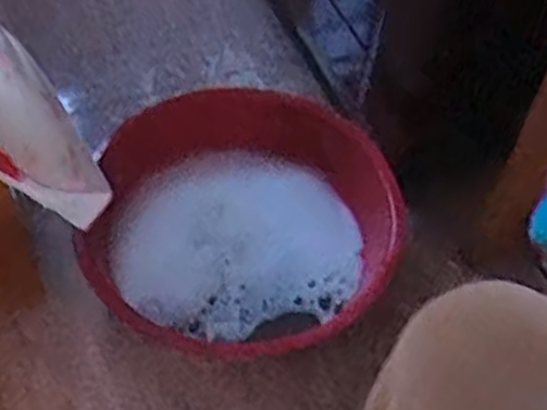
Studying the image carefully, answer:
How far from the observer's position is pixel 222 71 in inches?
54.97

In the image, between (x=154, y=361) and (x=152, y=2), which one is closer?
(x=154, y=361)

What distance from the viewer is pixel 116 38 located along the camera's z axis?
4.507 ft

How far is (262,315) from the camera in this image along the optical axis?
1044mm

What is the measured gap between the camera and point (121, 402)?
989 mm

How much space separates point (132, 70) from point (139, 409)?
620mm

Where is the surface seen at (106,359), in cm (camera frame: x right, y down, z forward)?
(-20.9, 19.2, 102.1)

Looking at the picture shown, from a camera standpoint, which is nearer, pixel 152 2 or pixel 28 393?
pixel 28 393

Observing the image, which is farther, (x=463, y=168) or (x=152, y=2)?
(x=152, y=2)

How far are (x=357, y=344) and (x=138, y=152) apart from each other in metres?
0.389

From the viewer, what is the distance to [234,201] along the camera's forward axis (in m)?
1.117

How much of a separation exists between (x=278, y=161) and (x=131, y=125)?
207mm

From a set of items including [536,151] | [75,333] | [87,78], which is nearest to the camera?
[536,151]

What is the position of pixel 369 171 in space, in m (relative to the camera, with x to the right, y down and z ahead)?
(0.123, -0.043, 1.079)

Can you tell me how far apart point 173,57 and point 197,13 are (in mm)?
83

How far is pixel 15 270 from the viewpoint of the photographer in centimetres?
100.0

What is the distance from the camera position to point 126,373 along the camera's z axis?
3.320 ft

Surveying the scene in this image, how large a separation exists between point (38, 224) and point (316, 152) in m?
0.375

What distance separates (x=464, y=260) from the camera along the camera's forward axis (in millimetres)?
1170

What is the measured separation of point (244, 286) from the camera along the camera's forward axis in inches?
41.73

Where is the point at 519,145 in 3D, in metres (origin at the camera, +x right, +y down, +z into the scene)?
(0.278, -0.068, 0.956)

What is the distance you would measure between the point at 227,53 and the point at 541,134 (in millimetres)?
629

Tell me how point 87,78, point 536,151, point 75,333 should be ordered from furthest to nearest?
point 87,78, point 75,333, point 536,151
